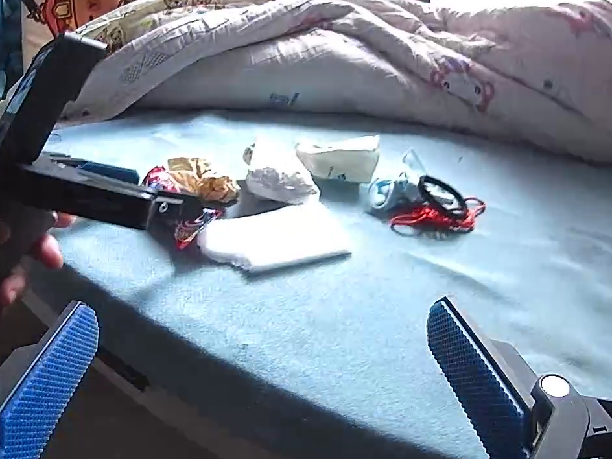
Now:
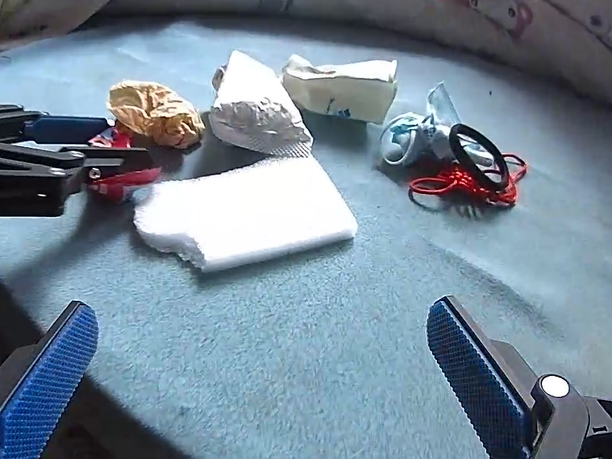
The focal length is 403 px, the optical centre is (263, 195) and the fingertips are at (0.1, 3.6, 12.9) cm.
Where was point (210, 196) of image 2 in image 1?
[251, 227]
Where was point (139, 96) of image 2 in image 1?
[191, 164]
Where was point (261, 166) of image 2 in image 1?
[284, 210]
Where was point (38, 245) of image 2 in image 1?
[122, 260]
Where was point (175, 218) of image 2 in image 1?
[226, 241]
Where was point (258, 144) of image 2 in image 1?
[281, 196]
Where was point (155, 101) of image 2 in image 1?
[202, 168]
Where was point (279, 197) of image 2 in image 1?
[297, 228]
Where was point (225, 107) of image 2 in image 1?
[257, 170]
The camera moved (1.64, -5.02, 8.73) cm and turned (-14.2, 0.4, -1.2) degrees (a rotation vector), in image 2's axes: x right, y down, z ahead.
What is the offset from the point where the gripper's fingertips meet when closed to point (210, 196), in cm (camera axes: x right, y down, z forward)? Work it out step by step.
Same point in image 1: (251, 227)
Lens distortion: small
Without the rotation = (251, 227) rotated by (14.2, -0.4, 1.2) degrees = (248, 126)
Disparity in y = 126 - 196 = -70 px
Pixels from centre = 126 - 195 = -69 px
Depth = (focal length × move down - pixels from centre × move ahead) / disparity = (403 × (-5.02) - (-69) × 8.73) / (-70) = (-2023.06 - (-602.37)) / (-70) = -1420.69 / (-70) = 20.3 cm
Right of the camera = (x - centre x) × depth / focal length = (210 - 263) × 20.3 / 403 = -2.7 cm
Down from the camera = (y - centre y) × depth / focal length = (196 - 195) × 20.3 / 403 = 0.1 cm
Offset = (right, down, depth) - fingertips = (-2.7, 0.1, 20.3) - (0.1, 3.6, 12.9) = (-2.8, -3.5, 7.4) cm
If I closed now, would that point be between the fingertips? no
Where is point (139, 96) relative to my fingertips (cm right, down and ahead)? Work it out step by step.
Same point in image 1: (191, 164)
Lens distortion: too large to triangulate
Depth by eye ≈ 25.5 cm
Right of the camera ≈ -8.3 cm
Down from the camera ≈ -6.6 cm
Offset = (right, down, depth) - fingertips = (-8.3, -6.6, 25.5) - (0.1, 3.6, 12.9) = (-8.4, -10.2, 12.6) cm
If I closed now, would that point be between the fingertips? no
